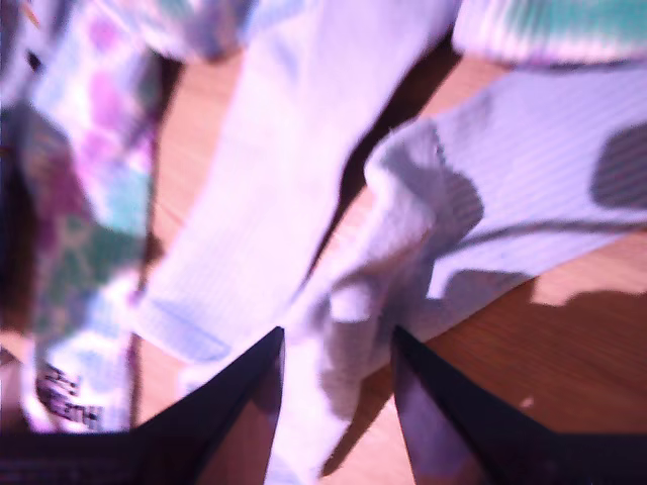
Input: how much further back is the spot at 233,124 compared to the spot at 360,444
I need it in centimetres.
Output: 2.9
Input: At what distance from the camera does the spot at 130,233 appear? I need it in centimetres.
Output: 22.1
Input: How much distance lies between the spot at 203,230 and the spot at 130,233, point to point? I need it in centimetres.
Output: 3.9
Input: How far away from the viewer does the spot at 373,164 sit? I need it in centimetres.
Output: 13.2
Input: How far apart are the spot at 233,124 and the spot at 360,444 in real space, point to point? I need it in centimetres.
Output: 14.6
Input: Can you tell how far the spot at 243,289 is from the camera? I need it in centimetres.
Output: 20.2
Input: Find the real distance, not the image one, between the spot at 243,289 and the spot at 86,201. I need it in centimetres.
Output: 9.2
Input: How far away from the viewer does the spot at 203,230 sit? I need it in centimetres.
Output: 21.1
